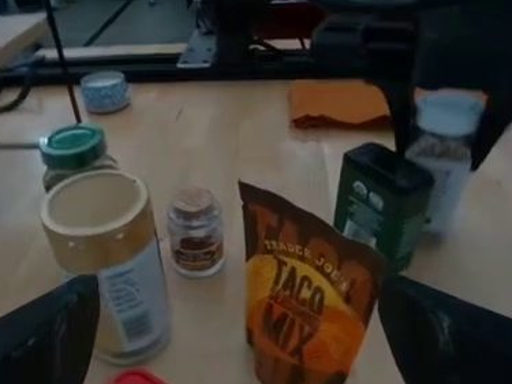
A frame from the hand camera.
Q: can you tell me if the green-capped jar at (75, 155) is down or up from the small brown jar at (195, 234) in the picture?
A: Up
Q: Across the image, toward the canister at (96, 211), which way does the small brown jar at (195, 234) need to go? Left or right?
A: Left
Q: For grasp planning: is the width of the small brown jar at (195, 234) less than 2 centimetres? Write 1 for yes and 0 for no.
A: 0
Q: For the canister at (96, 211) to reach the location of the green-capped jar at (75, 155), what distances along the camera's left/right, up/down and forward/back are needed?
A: Left by 2.5 centimetres, up by 3.9 centimetres, forward by 4.7 centimetres
